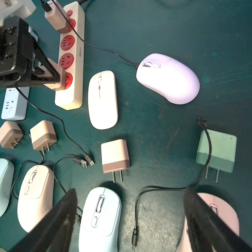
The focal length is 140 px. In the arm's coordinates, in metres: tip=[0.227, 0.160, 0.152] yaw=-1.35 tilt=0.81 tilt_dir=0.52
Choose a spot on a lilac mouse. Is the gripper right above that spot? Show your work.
Lilac mouse: at (168, 78)
Going straight down, the gripper lands at: (153, 181)
Error right in the picture ≈ 0.036 m
Error up in the picture ≈ 0.150 m
Picture right, in the arm's axes = (cos(yaw), sin(yaw)) = (cos(-1.35), sin(-1.35)) = (0.219, -0.976)
Picture up, in the arm's axes = (-sin(yaw), cos(yaw)) = (0.976, 0.219)
Move = error right × picture right + error up × picture up = 0.036 × (0.219, -0.976) + 0.150 × (0.976, 0.219) = (0.154, -0.002) m
New position = tip + move = (0.227, 0.160) + (0.154, -0.002) = (0.381, 0.158) m
Distance to move = √(0.154² + (-0.002)²) = 0.154 m
Lined up (within 0.02 m)? 0.154 ≥ 0.02, so no
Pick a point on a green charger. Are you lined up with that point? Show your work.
Green charger: at (216, 150)
Going straight down, the gripper lands at: (153, 181)
Error right in the picture ≈ 0.089 m
Error up in the picture ≈ 0.041 m
Picture right, in the arm's axes = (cos(yaw), sin(yaw)) = (cos(-1.35), sin(-1.35)) = (0.219, -0.976)
Picture up, in the arm's axes = (-sin(yaw), cos(yaw)) = (0.976, 0.219)
Move = error right × picture right + error up × picture up = 0.089 × (0.219, -0.976) + 0.041 × (0.976, 0.219) = (0.060, -0.078) m
New position = tip + move = (0.227, 0.160) + (0.060, -0.078) = (0.287, 0.082) m
Distance to move = √(0.060² + (-0.078)²) = 0.098 m
Lined up (within 0.02 m)? 0.098 ≥ 0.02, so no
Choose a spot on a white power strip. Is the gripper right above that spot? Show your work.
White power strip: at (14, 104)
Going straight down, the gripper lands at: (153, 181)
Error right in the picture ≈ -0.307 m
Error up in the picture ≈ 0.149 m
Picture right, in the arm's axes = (cos(yaw), sin(yaw)) = (cos(-1.35), sin(-1.35)) = (0.219, -0.976)
Picture up, in the arm's axes = (-sin(yaw), cos(yaw)) = (0.976, 0.219)
Move = error right × picture right + error up × picture up = -0.307 × (0.219, -0.976) + 0.149 × (0.976, 0.219) = (0.078, 0.332) m
New position = tip + move = (0.227, 0.160) + (0.078, 0.332) = (0.305, 0.492) m
Distance to move = √(0.078² + 0.332²) = 0.341 m
Lined up (within 0.02 m)? 0.341 ≥ 0.02, so no
